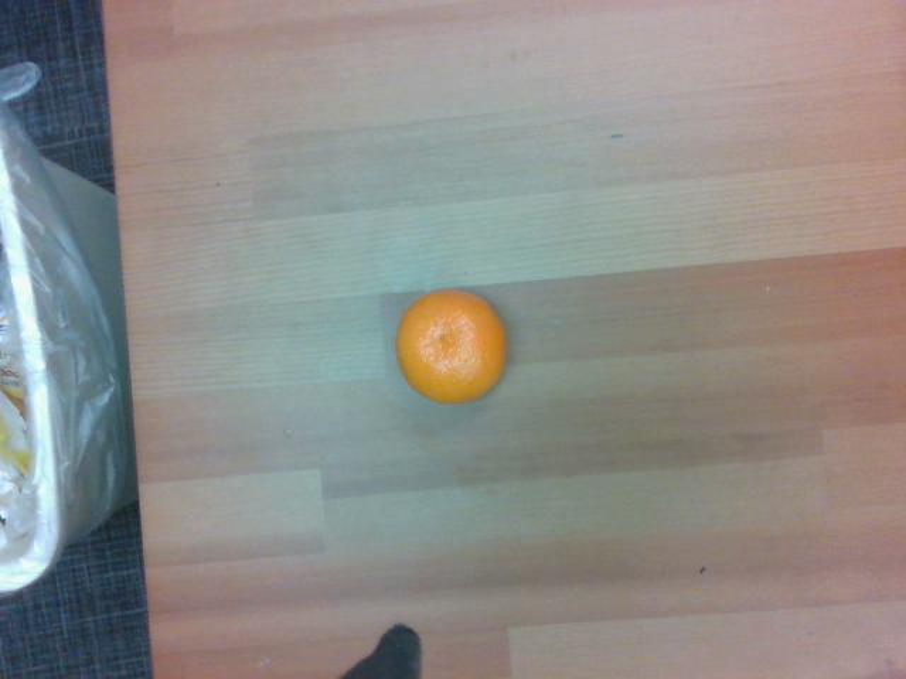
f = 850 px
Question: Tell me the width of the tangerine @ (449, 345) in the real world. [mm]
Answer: 50

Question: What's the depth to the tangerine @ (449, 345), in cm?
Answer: 37.4

